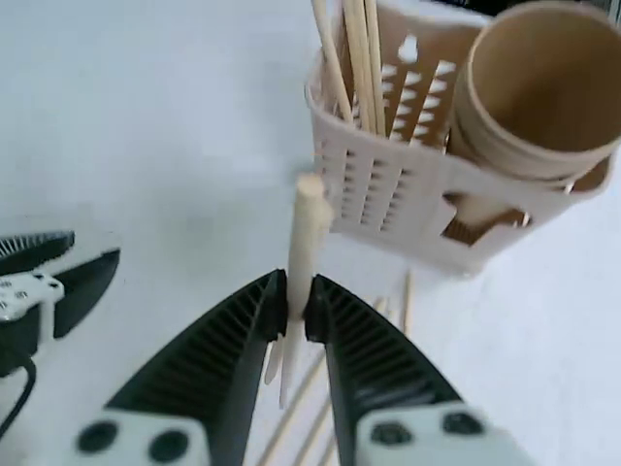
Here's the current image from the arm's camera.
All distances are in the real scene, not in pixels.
how far between the spot at (325, 122) and the spot at (473, 244)
Round it. Answer in a sentence. Answer: A straight line from the spot at (325, 122) to the spot at (473, 244) would be 14 centimetres long.
So is the spot at (126, 242) further from the camera than 27 centimetres, would you say? Answer: yes
Let me know the depth of the spot at (325, 122). Round it. Answer in a sentence. Answer: The camera is separated from the spot at (325, 122) by 21 centimetres.
